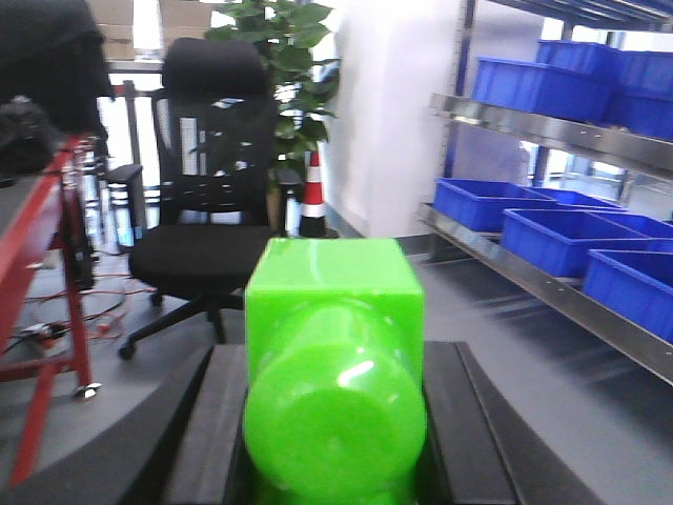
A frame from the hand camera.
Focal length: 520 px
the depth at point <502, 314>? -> The photo places point <502, 314> at a depth of 225 centimeters.
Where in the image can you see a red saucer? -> I can't spot any red saucer.
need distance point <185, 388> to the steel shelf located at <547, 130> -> A straight line from point <185, 388> to the steel shelf located at <547, 130> would be 185 centimeters long.
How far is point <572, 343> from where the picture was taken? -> The distance between the lens and point <572, 343> is 208 centimeters.
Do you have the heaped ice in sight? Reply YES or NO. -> NO
